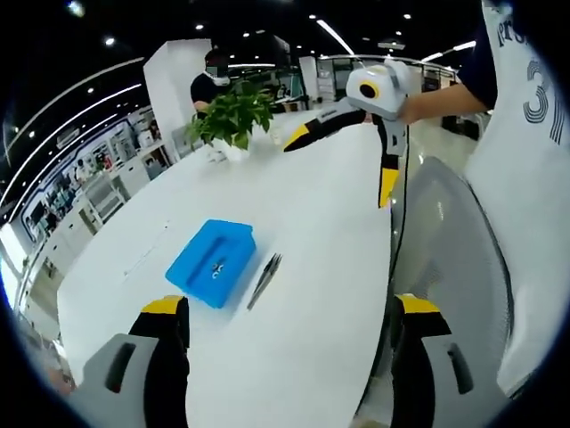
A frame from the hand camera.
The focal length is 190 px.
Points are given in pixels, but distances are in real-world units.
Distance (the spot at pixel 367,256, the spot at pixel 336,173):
0.32 m
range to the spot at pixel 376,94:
0.18 m
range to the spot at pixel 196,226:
0.47 m
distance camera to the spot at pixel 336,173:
0.56 m
